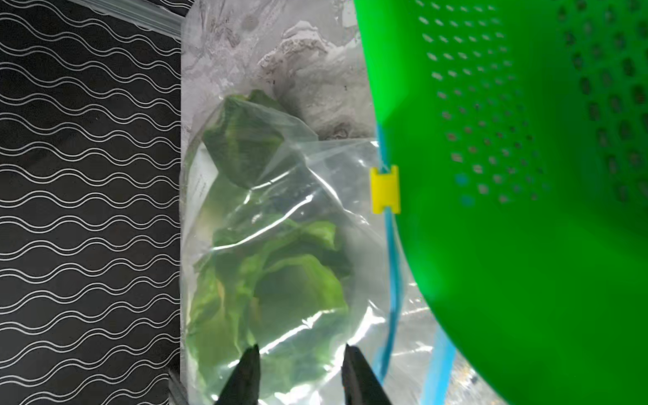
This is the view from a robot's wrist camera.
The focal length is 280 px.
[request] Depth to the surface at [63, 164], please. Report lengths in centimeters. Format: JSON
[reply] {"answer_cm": 49.4}
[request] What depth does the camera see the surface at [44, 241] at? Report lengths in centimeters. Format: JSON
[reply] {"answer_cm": 46.8}
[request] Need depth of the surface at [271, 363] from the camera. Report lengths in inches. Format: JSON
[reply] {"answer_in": 7.9}
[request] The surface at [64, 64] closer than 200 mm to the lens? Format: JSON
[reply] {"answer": false}
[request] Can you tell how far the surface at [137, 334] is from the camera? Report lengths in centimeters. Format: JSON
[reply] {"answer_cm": 55.7}
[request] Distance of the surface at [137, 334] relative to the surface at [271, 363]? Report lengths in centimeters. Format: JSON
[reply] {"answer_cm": 52.4}
